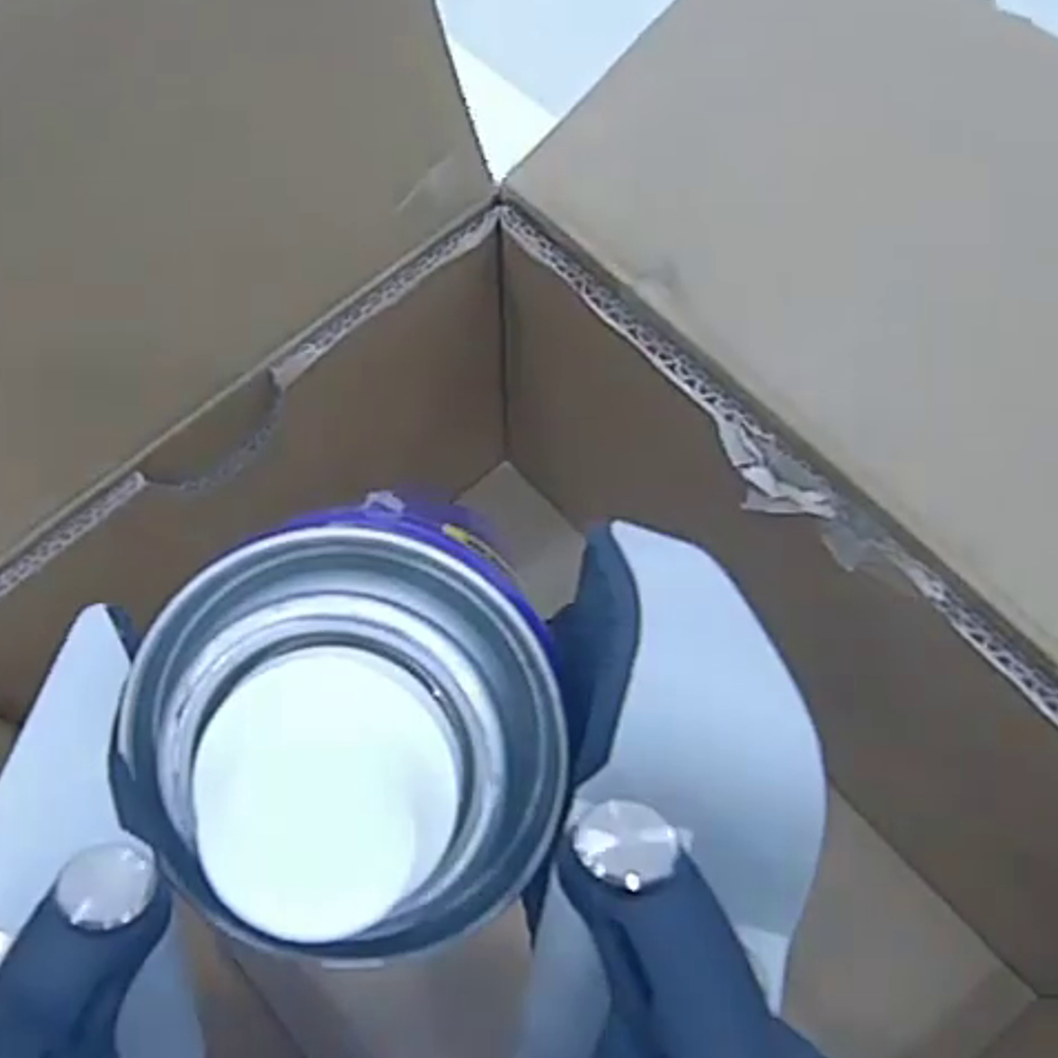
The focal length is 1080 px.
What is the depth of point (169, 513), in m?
0.341
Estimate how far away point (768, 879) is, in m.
0.095
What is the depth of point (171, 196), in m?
0.279
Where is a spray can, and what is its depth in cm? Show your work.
Location: (344, 726)
Edges: (236, 551), (457, 938)
Size in pixels = √((457 - 236)² + (938 - 551)²) = 446 px
Physical size ≈ 4.1 cm
Depth = focal length · physical size / size in pixels = 1080 · 4.1 / 446 = 9.9 cm
